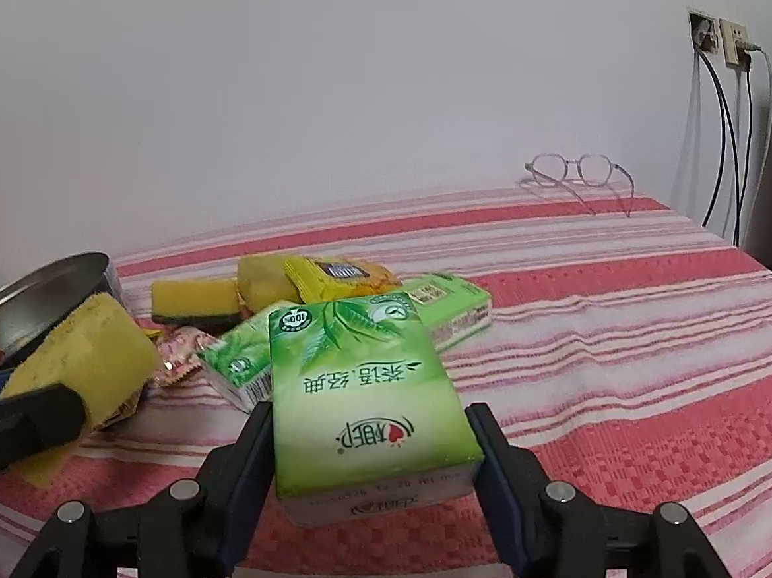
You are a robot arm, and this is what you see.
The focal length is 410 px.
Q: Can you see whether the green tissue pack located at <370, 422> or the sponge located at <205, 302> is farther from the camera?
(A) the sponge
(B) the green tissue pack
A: A
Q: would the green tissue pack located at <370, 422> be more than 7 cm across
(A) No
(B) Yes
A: A
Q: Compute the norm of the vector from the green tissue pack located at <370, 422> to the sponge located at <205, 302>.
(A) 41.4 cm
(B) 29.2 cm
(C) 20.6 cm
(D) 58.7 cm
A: C
